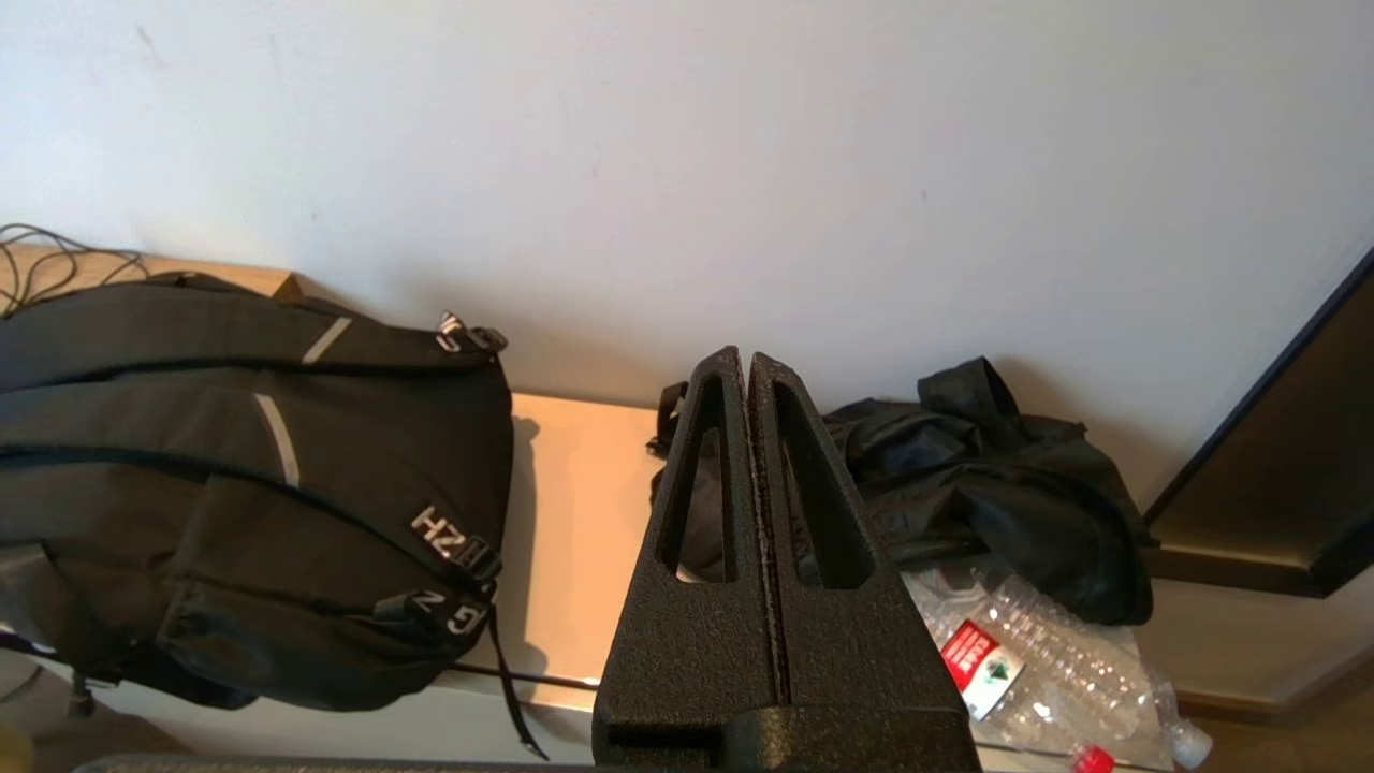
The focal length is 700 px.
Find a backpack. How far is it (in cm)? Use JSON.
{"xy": [247, 483], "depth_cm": 45.7}
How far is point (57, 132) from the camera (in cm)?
65.2
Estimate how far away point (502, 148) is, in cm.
60.9
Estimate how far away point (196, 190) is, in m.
0.68
